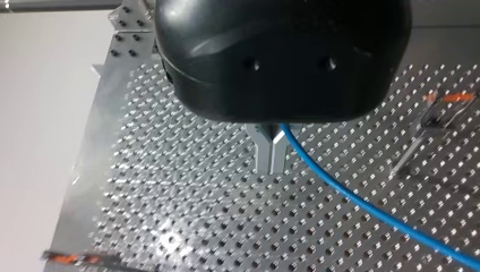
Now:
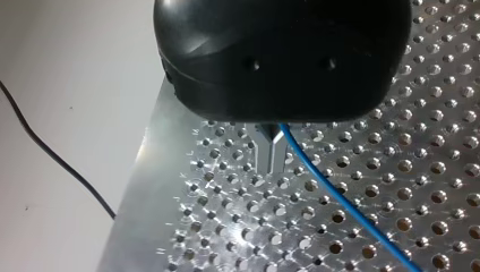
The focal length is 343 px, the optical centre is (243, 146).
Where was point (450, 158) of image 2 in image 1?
out of view
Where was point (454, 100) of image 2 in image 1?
out of view
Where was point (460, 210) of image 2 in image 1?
out of view
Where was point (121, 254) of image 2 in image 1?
out of view
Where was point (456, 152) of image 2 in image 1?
out of view
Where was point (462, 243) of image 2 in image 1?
out of view
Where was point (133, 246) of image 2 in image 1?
out of view
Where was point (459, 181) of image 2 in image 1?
out of view
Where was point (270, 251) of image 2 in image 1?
out of view
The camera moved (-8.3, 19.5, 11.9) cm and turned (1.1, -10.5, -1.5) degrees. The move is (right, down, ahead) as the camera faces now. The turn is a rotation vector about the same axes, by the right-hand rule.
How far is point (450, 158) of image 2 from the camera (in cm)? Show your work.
Match in image 1: out of view, so can't triangulate
Depth ≈ 22.7 cm
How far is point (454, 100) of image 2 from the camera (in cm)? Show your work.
Match in image 1: out of view, so can't triangulate
Depth ≈ 24.4 cm
